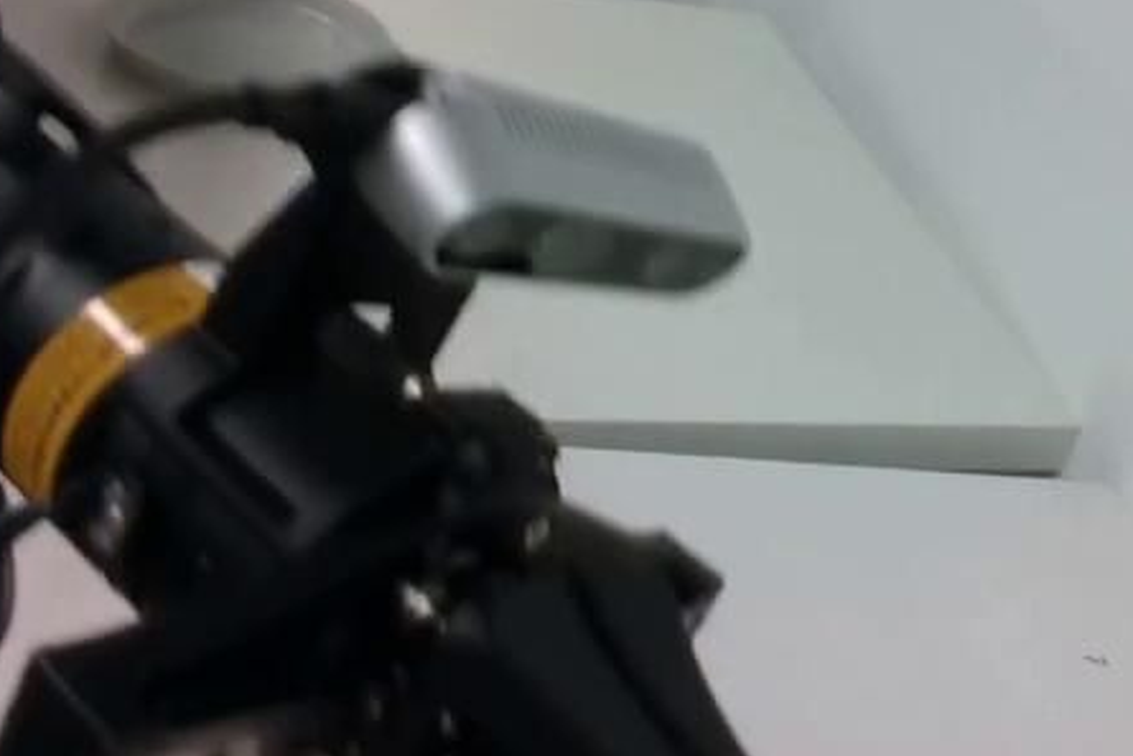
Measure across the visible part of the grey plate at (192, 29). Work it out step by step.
Physical size: about 20.5 cm
Edges: (109, 35), (370, 13)
Size in the image = sqrt((370 - 109)^2 + (35 - 13)^2) = 262 px
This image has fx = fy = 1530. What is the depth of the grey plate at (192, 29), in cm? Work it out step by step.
Depth = focal length * physical size / size in the image = 1530 * 20.5 / 262 = 119.7 cm
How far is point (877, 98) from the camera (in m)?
1.29
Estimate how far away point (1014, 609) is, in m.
0.79
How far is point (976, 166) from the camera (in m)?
1.11
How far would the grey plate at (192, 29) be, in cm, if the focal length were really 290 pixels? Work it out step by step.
Depth = focal length * physical size / size in the image = 290 * 20.5 / 262 = 22.7 cm
